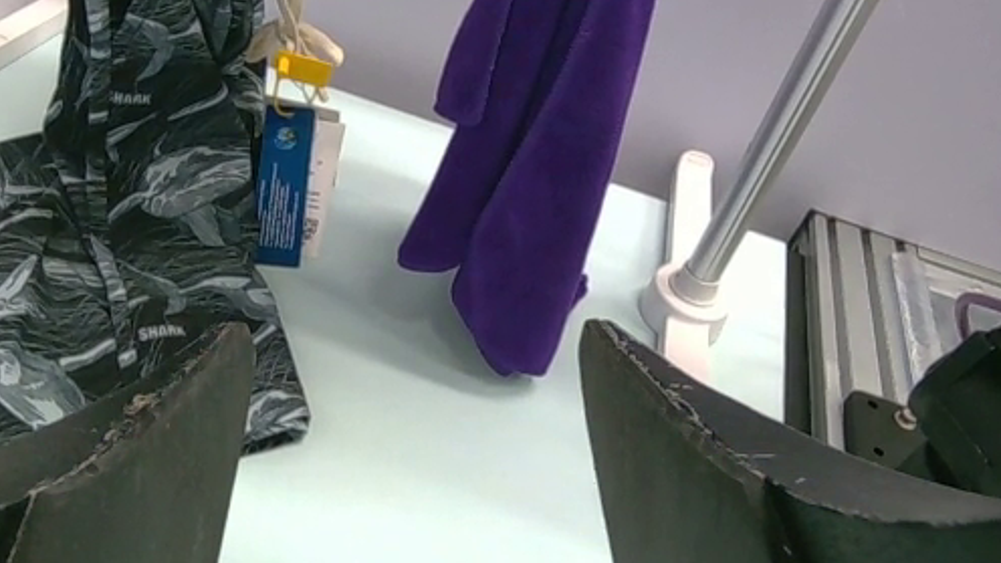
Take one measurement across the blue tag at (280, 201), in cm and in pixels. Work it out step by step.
True size ~ 11.3 cm
Edge pixels: (274, 265), (291, 106)
Size in the image = sqrt((291 - 274)**2 + (265 - 106)**2) = 160 px
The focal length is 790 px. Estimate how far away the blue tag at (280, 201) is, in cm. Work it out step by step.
Distance from the camera = focal length * true size / size in the image = 790 * 11.3 / 160 = 55.8 cm
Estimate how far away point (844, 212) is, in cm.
67.8
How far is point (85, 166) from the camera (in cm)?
48.5
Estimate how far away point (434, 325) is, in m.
0.527
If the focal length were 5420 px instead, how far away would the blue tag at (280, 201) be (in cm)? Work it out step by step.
Distance from the camera = focal length * true size / size in the image = 5420 * 11.3 / 160 = 382.8 cm
